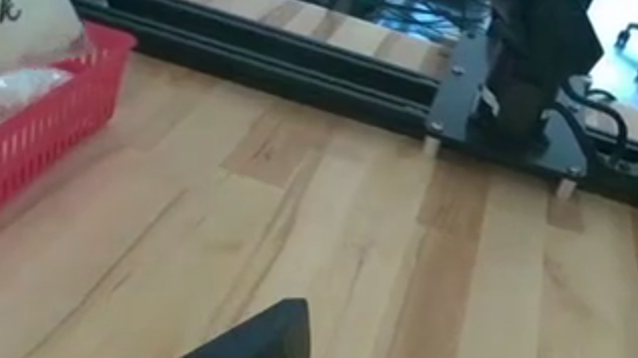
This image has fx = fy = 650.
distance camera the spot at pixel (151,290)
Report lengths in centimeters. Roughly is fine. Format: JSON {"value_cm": 35}
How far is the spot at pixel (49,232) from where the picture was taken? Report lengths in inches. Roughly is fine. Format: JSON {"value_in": 15}
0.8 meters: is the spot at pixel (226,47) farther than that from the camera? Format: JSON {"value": false}
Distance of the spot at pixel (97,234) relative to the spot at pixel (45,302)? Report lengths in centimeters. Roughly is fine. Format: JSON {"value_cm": 5}
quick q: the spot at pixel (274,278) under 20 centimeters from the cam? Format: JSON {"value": false}
